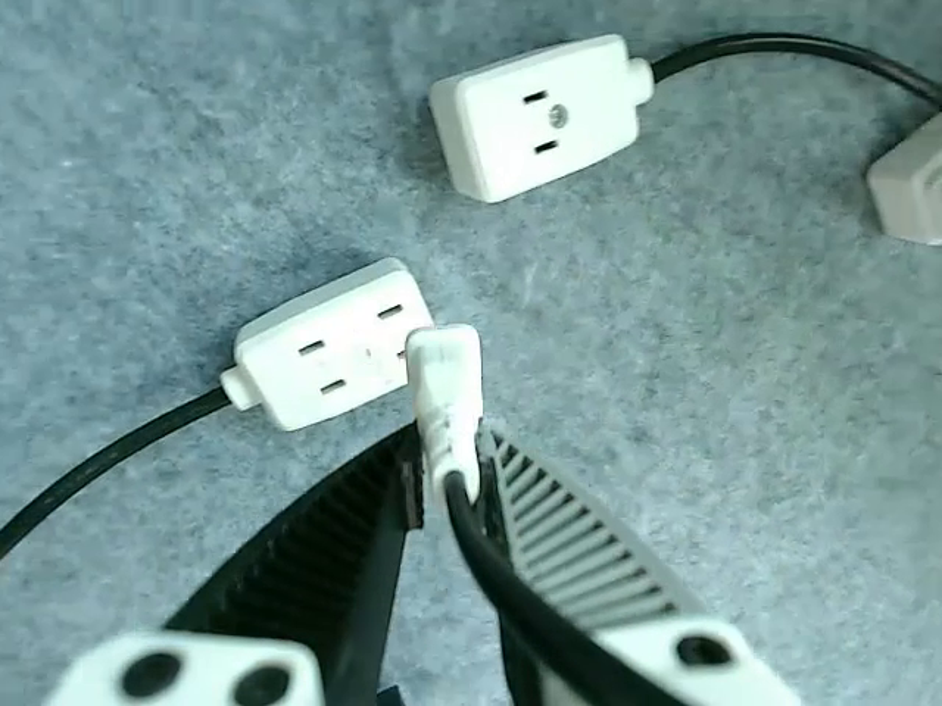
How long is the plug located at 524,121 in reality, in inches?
2.4in
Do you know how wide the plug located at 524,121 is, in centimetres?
3.0cm
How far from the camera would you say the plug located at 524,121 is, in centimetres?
16.2cm
